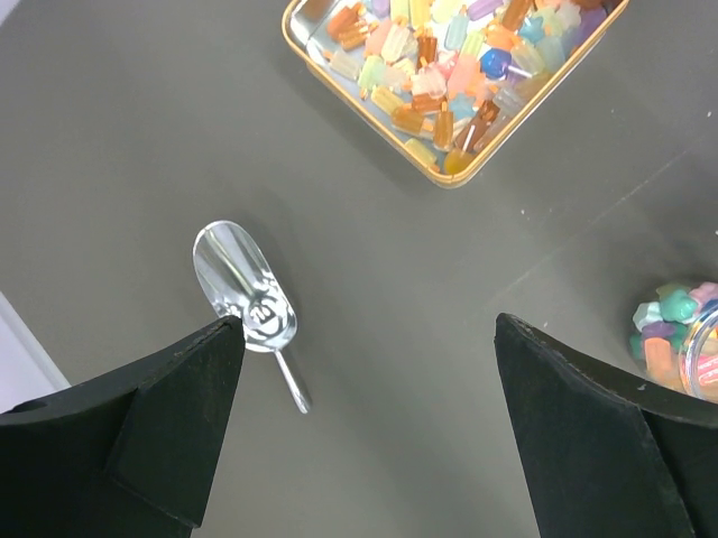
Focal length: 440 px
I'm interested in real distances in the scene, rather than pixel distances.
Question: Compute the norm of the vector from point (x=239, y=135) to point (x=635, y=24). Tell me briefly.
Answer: About 0.331 m apart.

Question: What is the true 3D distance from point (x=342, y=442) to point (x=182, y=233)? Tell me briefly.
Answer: Roughly 0.244 m in a straight line.

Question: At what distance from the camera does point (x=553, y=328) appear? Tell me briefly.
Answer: Around 0.353 m.

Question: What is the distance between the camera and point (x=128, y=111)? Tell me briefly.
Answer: Approximately 0.416 m.

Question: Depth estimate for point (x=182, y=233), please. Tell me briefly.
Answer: 0.413 m or so.

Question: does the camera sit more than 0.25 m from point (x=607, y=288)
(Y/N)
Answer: Y

